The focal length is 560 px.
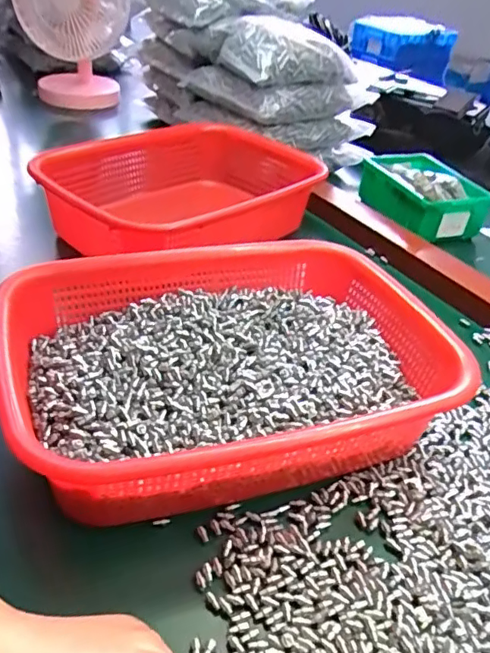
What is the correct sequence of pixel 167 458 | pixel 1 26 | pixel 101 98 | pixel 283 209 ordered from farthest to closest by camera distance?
pixel 1 26, pixel 101 98, pixel 283 209, pixel 167 458

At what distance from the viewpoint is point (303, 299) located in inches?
17.84

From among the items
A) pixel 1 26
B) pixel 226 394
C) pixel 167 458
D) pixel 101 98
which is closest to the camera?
pixel 167 458

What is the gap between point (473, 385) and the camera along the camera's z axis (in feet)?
1.117

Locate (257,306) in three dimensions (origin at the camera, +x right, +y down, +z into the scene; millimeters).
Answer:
(10, -15, 446)

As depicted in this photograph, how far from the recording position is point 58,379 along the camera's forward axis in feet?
1.112

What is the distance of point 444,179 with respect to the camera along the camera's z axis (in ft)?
2.307

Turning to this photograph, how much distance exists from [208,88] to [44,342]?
1.689 ft

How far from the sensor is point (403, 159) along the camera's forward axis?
753mm

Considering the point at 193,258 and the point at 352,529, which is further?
the point at 193,258

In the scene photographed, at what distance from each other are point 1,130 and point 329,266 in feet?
2.223

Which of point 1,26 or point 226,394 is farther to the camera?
point 1,26

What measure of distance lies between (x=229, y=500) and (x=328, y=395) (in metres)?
0.094

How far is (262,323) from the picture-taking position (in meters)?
0.434

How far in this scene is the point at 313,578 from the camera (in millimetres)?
296

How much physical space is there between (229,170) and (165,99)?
26.9 centimetres

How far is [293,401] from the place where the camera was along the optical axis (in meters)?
0.351

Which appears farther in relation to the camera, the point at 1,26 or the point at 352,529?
the point at 1,26

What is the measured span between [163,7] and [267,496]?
74.7 centimetres

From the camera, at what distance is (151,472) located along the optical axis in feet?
0.845

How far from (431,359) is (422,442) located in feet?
0.195

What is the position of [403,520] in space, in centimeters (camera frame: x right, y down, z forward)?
(9.6, 11.8, 33.5)

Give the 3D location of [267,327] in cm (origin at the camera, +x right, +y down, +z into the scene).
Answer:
(1.7, 0.1, 43.4)
